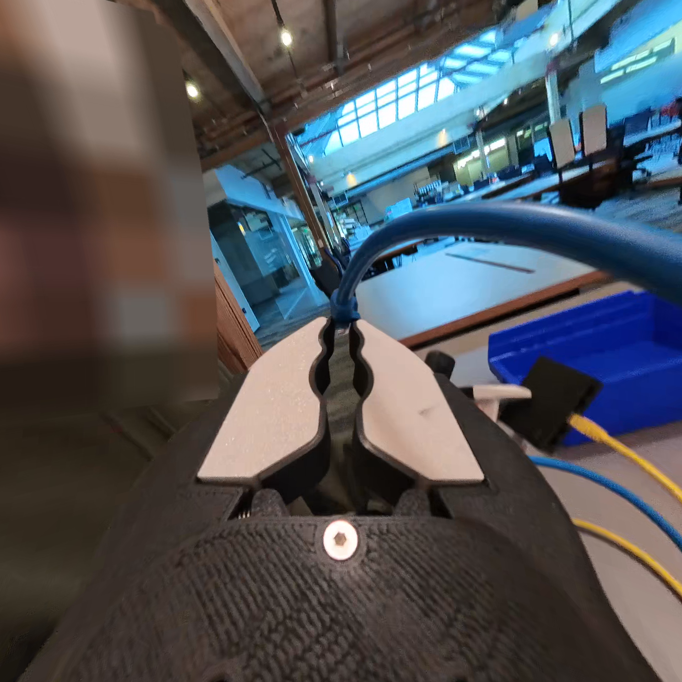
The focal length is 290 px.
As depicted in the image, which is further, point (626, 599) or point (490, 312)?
point (490, 312)

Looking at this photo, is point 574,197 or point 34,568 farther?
point 574,197

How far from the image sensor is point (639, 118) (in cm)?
420.4

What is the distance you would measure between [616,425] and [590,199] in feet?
11.953

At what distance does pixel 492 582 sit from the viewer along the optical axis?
0.149 feet

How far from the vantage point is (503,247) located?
1333 mm

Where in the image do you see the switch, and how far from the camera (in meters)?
(553, 402), 0.281 meters

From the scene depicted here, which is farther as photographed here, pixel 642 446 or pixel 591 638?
pixel 642 446

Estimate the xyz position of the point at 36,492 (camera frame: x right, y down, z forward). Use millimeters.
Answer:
(-226, 113, 212)

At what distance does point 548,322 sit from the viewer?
1.750 ft

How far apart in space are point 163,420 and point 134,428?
3.6 centimetres

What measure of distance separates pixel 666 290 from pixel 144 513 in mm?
93

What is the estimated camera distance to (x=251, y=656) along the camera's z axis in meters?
0.038

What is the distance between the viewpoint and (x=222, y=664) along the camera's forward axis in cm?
3.8

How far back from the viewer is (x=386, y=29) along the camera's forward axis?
4127mm

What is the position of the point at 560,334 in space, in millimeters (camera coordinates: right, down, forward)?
(412, -12, 537)

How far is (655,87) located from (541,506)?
23.309 feet

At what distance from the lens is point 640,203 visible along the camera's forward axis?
11.897 feet
